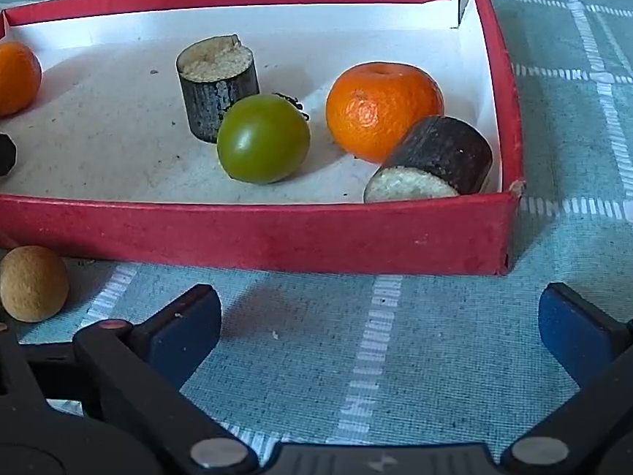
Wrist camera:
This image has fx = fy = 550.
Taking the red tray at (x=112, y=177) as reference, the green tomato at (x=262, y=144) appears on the right side in the photo.
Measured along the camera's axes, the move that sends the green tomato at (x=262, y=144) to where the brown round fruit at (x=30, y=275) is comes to 6.9 centimetres to the left, 4.2 centimetres down and 4.6 centimetres back.
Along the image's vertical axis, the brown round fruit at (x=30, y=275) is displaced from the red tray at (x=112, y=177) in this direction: down.
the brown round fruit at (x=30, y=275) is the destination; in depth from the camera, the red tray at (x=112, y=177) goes closer
